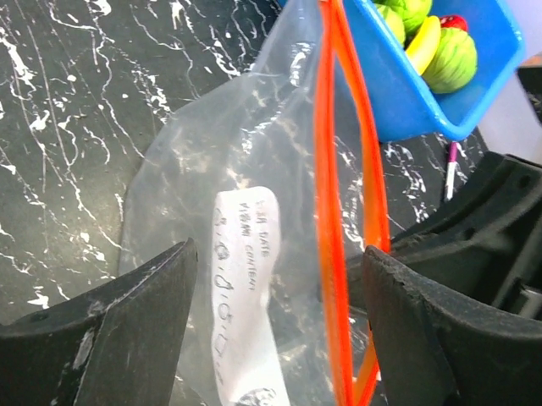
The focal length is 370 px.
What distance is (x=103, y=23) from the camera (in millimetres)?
379

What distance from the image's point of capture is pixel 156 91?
391mm

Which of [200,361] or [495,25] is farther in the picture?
[495,25]

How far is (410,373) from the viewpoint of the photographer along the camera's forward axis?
91mm

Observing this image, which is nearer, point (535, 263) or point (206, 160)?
point (535, 263)

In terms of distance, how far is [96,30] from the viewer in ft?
1.226

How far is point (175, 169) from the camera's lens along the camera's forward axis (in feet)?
1.260

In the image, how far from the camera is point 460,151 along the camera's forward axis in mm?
633

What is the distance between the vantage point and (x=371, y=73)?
44.9 centimetres

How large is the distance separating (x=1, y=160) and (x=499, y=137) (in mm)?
764

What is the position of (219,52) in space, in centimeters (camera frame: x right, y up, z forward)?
(-6.1, 17.9, 43.8)

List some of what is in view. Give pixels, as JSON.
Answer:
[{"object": "bag", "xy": [217, 169]}, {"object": "zipper", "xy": [327, 211]}]

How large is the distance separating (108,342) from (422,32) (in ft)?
1.742

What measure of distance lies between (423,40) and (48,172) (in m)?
0.462

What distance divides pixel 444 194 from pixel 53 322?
2.004 ft

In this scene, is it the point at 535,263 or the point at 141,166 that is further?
the point at 141,166

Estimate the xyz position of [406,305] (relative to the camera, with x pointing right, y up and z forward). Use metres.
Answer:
(0.035, -0.027, 0.094)

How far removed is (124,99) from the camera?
0.373 meters
